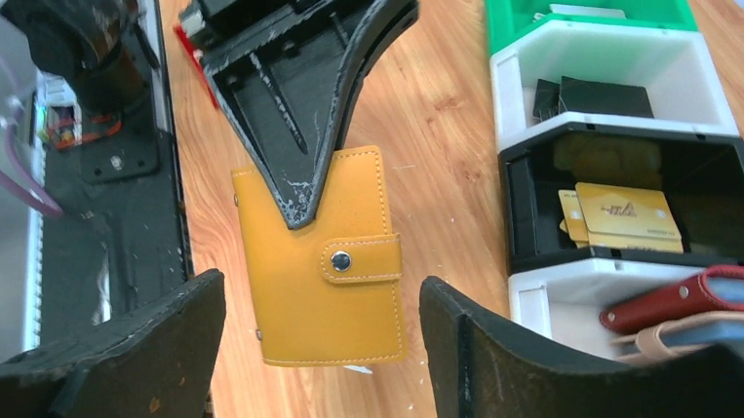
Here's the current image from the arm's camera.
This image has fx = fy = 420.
A laser rangefinder at the camera fires one pulse that strikes both the round stud at [341, 261] and the black wallet at [602, 95]. Does the reflection off the round stud at [341, 261] come back later? Answer in JSON.

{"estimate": "no"}

If a divider were set up midway between the black wallet at [602, 95] and the round stud at [341, 261], which compartment would the black wallet at [602, 95] end up in, from the camera's view: left or right? Answer in JSON.

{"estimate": "right"}

If this photo were flipped top-to-bottom, would the black wallet at [602, 95] be to the right or left of the round stud at [341, 261]? Answer in JSON.

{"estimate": "right"}

